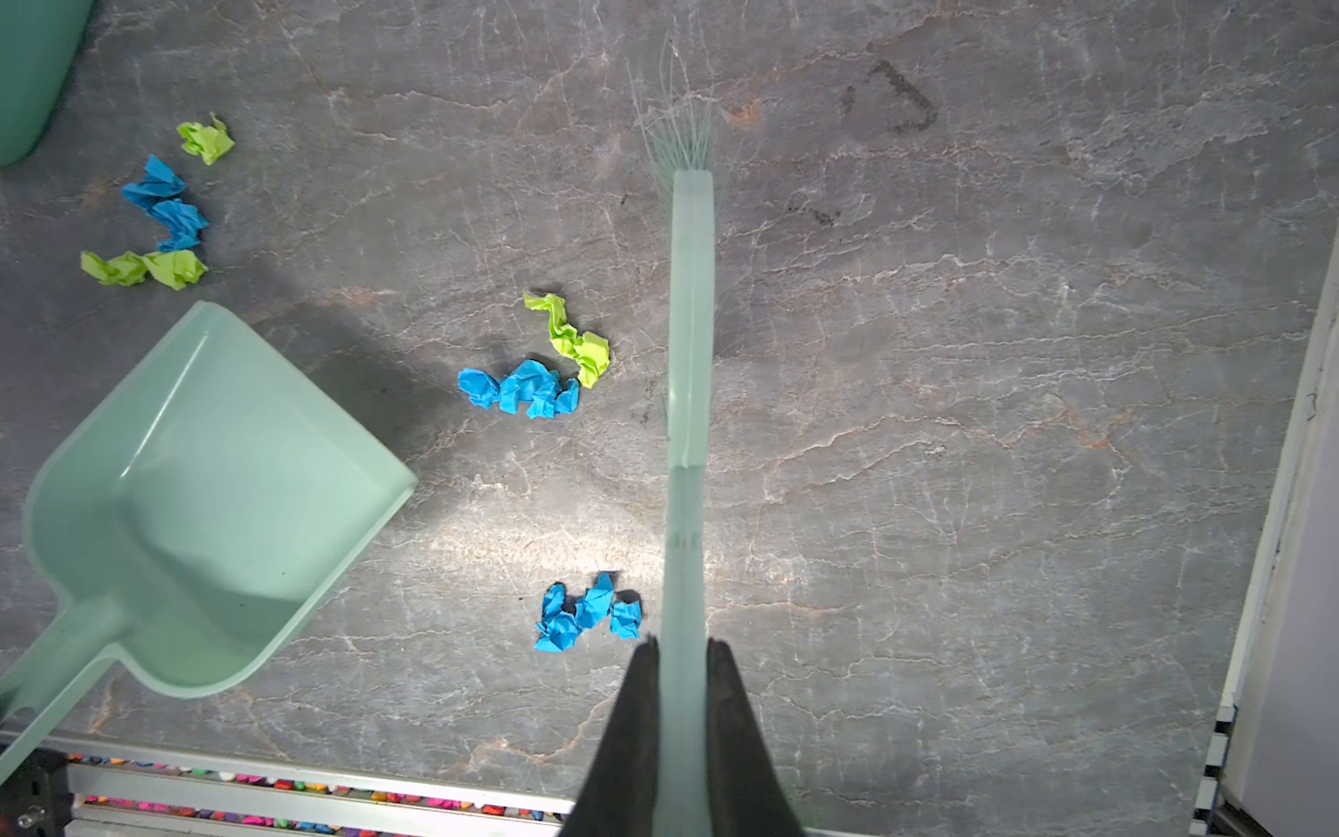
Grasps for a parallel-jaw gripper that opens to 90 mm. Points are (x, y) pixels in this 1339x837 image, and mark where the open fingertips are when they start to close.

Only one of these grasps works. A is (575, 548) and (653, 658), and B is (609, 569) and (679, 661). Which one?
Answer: A

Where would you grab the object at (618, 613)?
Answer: [[579, 557], [651, 648]]

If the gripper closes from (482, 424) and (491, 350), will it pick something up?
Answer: Yes

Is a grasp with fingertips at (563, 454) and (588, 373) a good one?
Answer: No

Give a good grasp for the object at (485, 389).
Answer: [[494, 349], [505, 430]]

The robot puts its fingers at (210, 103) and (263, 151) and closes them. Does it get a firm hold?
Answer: No

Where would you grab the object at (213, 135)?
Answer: [[185, 121], [241, 167]]

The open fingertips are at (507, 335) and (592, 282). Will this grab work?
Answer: Yes

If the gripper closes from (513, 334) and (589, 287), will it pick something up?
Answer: Yes

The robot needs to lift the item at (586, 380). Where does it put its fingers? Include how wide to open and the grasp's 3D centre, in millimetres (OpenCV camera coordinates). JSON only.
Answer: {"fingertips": [[543, 354], [598, 306]], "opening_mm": 41, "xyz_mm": [-60, -38, 266]}

